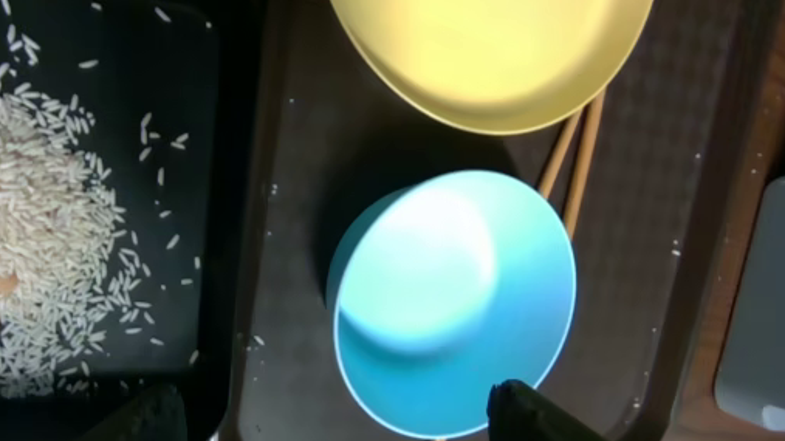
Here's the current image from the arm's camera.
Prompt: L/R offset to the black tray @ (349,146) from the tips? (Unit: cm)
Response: right by 0.7 cm

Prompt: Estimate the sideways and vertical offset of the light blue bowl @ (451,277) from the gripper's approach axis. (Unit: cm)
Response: right by 6.0 cm, then down by 6.3 cm

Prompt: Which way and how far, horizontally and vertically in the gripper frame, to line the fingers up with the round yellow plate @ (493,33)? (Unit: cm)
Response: right by 7.8 cm, then up by 5.1 cm

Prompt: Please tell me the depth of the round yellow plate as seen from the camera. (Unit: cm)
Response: approximately 24.6 cm

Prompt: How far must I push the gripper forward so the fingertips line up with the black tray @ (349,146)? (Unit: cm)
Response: approximately 15.7 cm

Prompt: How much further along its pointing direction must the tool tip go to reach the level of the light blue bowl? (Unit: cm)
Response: approximately 15.0 cm

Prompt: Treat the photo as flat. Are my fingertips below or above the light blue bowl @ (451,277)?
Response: below

